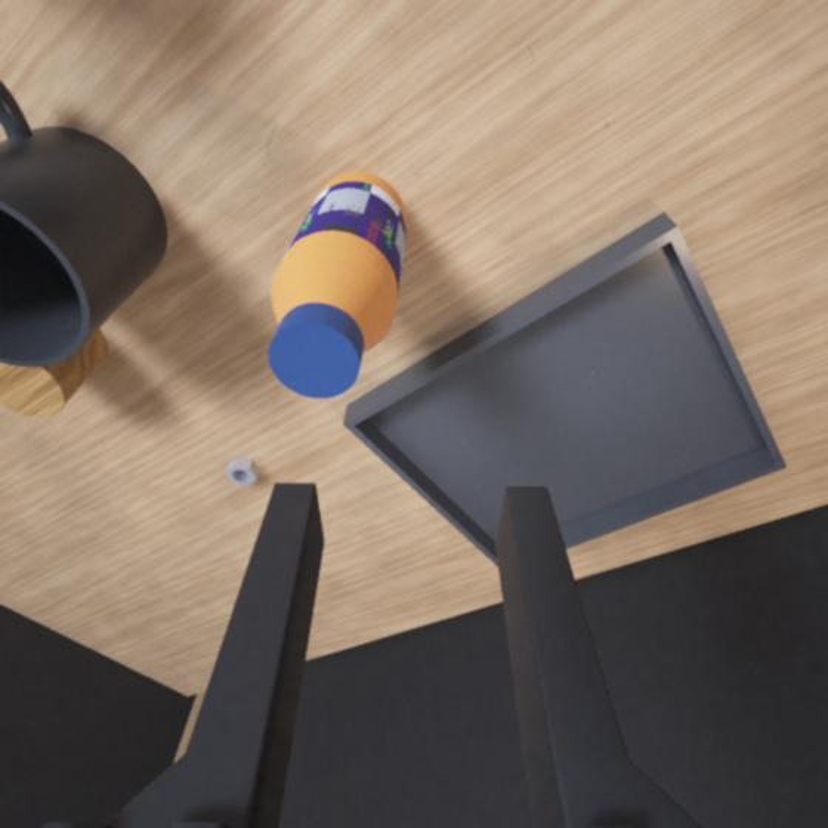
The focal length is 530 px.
How far should the hand move laterally to line up with the cylinder?
left 19 centimeters

Is the gripper going to be short of the nut even after moving 9 centimeters in the direction it points? (Y/N)
Y

What left-right shift would put the TCP in line with the nut?
left 13 centimeters

Fingertips: closer than 40 centimeters to the tray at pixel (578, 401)? (Y/N)
Y

